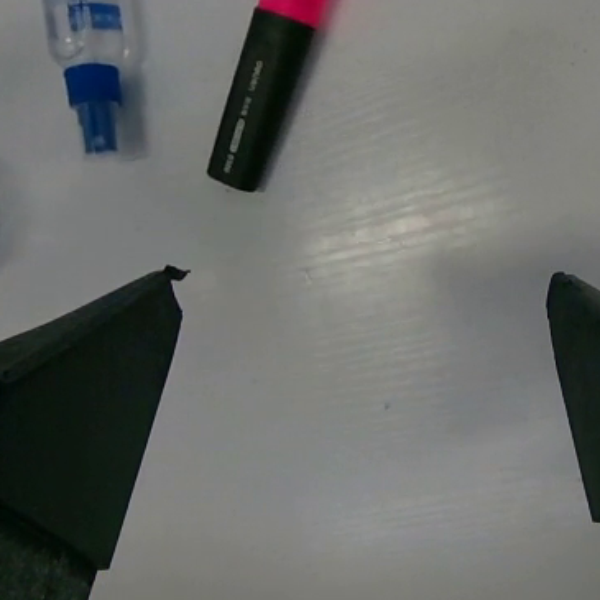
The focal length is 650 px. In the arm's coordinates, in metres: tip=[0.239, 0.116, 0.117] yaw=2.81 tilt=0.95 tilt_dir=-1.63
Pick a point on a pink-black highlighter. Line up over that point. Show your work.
Pink-black highlighter: pixel (293, 4)
Spot straight below the gripper: (468, 267)
Error right in the picture: about -0.066 m
Error up in the picture: about 0.103 m
Picture right, in the arm's axes = (cos(yaw), sin(yaw)) = (cos(2.81), sin(2.81)) = (-0.946, 0.326)
Picture up, in the arm's axes = (-sin(yaw), cos(yaw)) = (-0.326, -0.946)
Move = error right * picture right + error up * picture up = -0.066 * (-0.946, 0.326) + 0.103 * (-0.326, -0.946) = (0.029, -0.119) m
New position = tip + move = (0.239, 0.116) + (0.029, -0.119) = (0.268, -0.003) m
Distance to move = sqrt(0.029^2 + (-0.119)^2) = 0.122 m
Lined up before moving (within 0.02 m)? 0.122 >= 0.02, so no
